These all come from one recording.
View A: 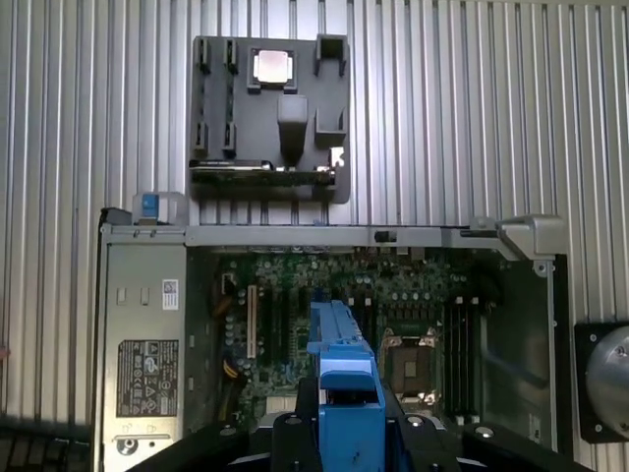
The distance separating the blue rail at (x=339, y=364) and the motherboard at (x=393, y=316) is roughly 15.2 inches.
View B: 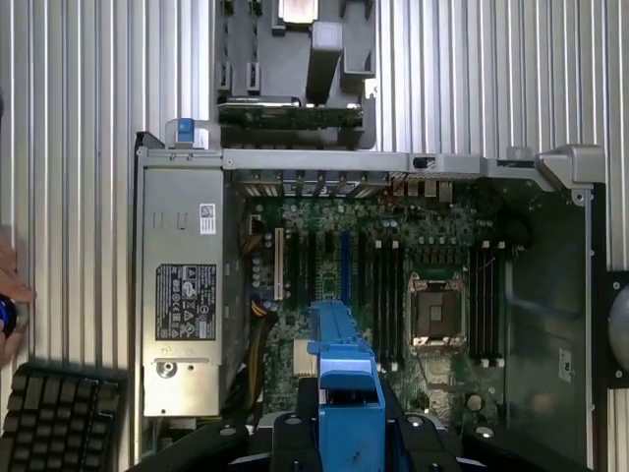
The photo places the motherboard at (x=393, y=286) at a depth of 19.1 inches.
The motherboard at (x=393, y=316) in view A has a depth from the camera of 19.2 inches.
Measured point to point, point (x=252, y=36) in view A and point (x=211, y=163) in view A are 8.3 inches apart.
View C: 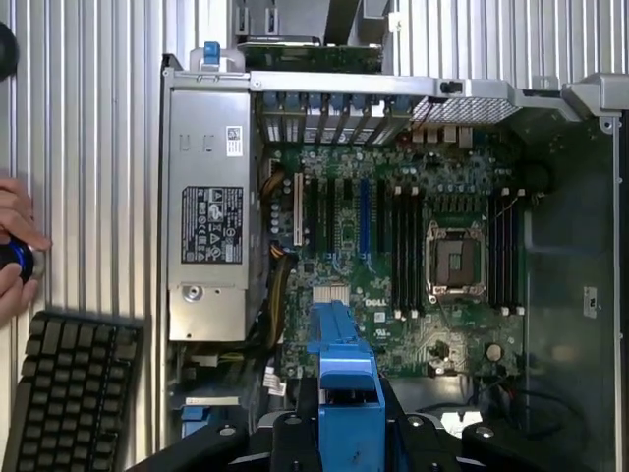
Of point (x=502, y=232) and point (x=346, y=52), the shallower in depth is point (x=346, y=52).
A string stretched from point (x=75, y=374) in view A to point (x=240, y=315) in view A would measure 8.8 inches.
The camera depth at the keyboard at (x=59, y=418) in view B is 17.5 inches.
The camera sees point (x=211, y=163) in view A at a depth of 16.7 inches.
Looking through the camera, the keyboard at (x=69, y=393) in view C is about 17.4 inches away.
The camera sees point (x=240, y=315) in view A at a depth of 18.7 inches.
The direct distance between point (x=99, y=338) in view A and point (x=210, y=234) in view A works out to 5.0 inches.
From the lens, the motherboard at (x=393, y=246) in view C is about 18.9 inches away.
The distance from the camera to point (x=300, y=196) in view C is 18.2 inches.
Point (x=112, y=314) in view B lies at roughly 19.0 inches from the camera.
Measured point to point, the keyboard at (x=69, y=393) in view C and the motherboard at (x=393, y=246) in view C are 16.5 inches apart.
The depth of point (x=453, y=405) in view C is 19.1 inches.
